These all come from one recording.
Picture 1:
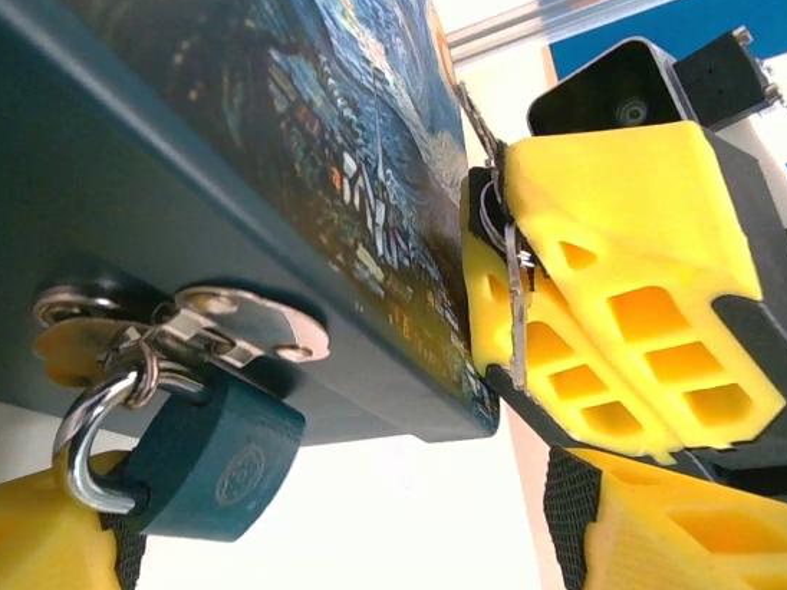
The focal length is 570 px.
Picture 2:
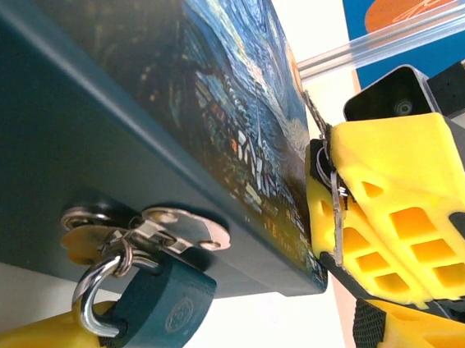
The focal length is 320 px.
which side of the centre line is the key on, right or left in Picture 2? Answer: right
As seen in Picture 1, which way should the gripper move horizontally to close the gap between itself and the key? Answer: right
